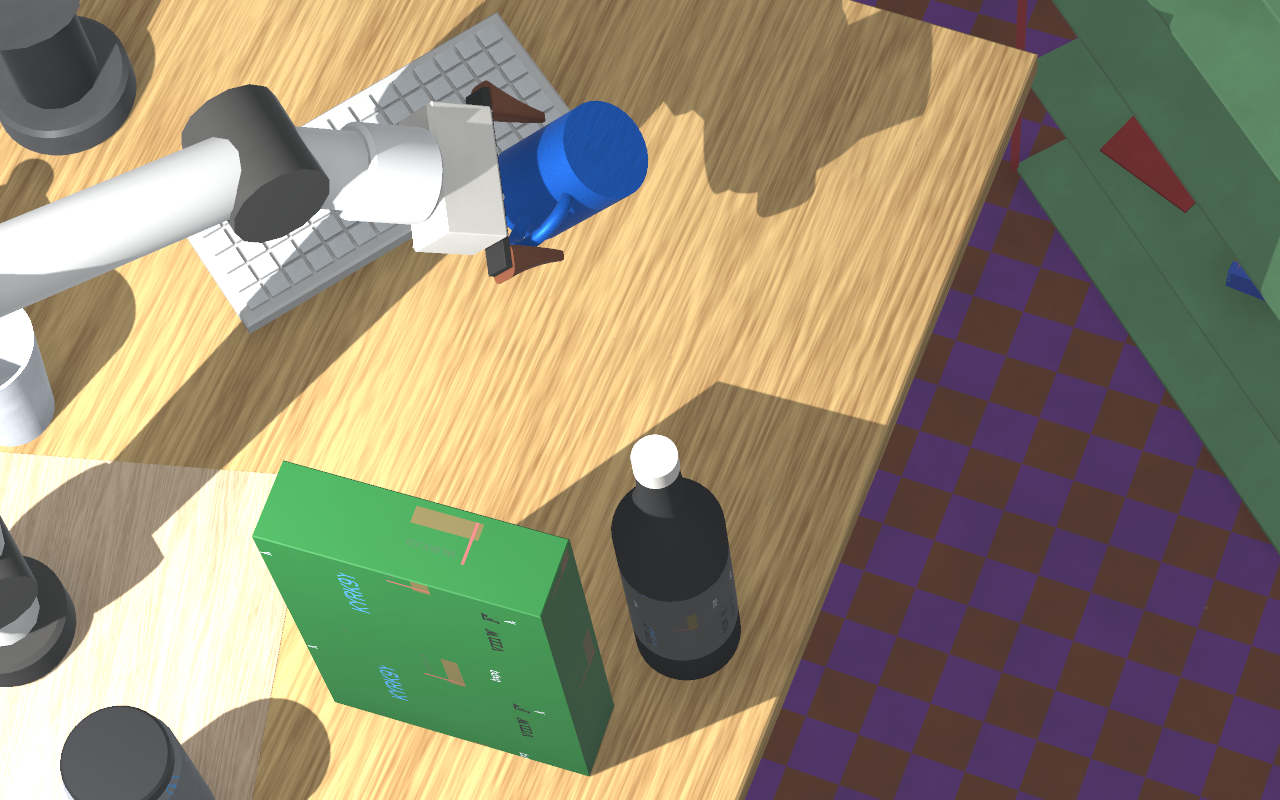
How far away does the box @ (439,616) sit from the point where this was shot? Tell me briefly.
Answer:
Depth: 1.97 m.
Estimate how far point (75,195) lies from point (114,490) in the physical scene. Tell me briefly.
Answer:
approx 0.42 m
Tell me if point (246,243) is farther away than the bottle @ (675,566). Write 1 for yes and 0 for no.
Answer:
1
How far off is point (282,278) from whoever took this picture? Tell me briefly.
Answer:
It's 2.36 m away.
